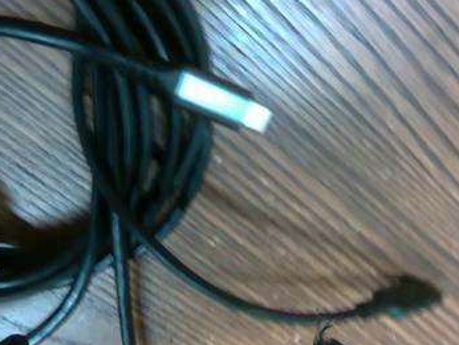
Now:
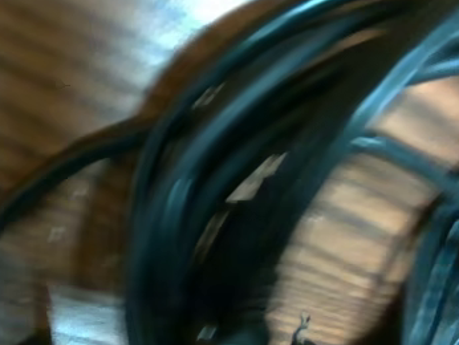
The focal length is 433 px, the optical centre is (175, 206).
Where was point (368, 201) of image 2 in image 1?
out of view
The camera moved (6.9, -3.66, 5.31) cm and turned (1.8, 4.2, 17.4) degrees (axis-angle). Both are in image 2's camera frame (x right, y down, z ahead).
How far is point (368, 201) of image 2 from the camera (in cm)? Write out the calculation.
Same point in image 1: out of view, so can't triangulate
Depth: about 10.6 cm
